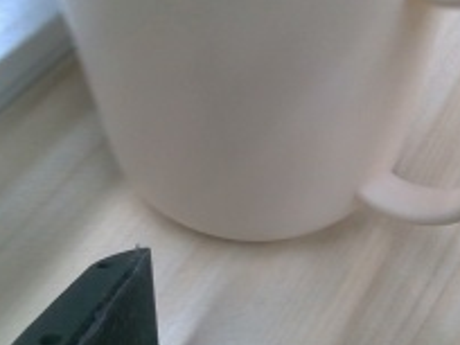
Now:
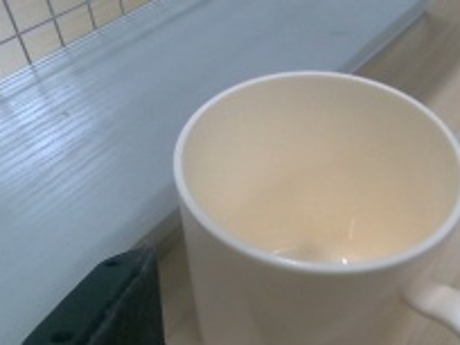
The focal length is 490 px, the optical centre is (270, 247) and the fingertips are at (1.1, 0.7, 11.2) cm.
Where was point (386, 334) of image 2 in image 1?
[389, 93]
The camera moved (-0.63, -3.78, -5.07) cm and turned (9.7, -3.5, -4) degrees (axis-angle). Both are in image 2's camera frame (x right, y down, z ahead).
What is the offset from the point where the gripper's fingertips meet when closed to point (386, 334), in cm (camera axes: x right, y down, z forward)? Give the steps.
Same point in image 1: (389, 93)
Lens distortion: small
With the camera's turn undone = (389, 93) rotated by (-9.7, 3.5, 4) degrees = (424, 188)
Parallax in y = 188 − 334 = -146 px
Pixels from centre = 188 − 247 = -59 px
Depth = (focal length × move down − pixels from centre × move ahead) ÷ parallax = (490 × (-3.78) − (-59) × (-5.07)) ÷ (-146) = (-1852.2 − 299.13) ÷ (-146) = -2151.33 ÷ (-146) = 14.7 cm
Right of the camera = (x − centre x) × depth ÷ focal length = (386 − 270) × 14.7 ÷ 490 = 3.5 cm
Down from the camera = (y − centre y) × depth ÷ focal length = (334 − 247) × 14.7 ÷ 490 = 2.6 cm
Offset = (right, down, depth) − fingertips = (3.5, 2.6, 14.7) − (1.1, 0.7, 11.2) = (2.4, 1.9, 3.5) cm
Between the fingers? no
